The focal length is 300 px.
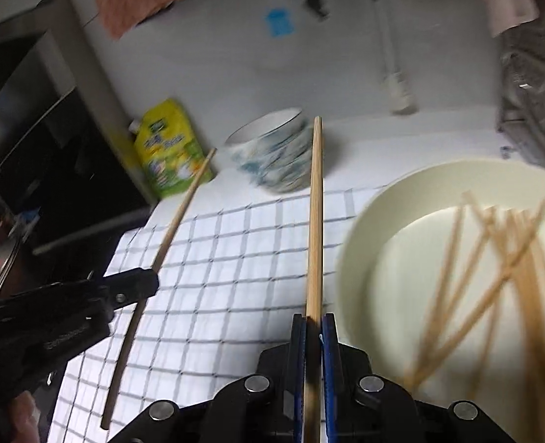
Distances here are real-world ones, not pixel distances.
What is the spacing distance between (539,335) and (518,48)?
0.39 m

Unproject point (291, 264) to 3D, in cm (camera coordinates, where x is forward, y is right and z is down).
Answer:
(35.0, 2.2, 5.1)

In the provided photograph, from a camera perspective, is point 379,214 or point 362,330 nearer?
point 362,330

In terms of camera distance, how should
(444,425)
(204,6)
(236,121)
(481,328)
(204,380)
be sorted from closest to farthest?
(444,425) → (481,328) → (204,380) → (204,6) → (236,121)

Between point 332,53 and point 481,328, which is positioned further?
point 332,53

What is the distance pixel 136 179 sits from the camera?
54.7 cm

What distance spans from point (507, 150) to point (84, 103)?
71.2 centimetres

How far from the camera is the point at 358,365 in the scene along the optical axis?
0.279 ft

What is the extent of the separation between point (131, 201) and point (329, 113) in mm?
421

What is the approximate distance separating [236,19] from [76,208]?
0.53m

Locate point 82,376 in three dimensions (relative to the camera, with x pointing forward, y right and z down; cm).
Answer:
(33.3, -28.8, 21.0)

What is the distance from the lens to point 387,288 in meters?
0.26

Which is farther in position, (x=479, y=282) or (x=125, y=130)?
(x=125, y=130)

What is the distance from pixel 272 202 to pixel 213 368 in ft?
0.76

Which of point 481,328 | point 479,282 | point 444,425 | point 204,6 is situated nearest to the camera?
point 444,425

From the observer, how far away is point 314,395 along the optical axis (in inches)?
3.86

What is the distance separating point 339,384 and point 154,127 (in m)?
0.57

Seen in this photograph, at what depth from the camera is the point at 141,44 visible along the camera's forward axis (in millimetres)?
430

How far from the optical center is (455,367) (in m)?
0.18

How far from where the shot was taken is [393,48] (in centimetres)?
38.3

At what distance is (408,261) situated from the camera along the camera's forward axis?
0.883ft

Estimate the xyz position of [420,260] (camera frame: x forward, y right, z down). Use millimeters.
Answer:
(265, 142, 36)

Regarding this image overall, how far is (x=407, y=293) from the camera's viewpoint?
246 mm
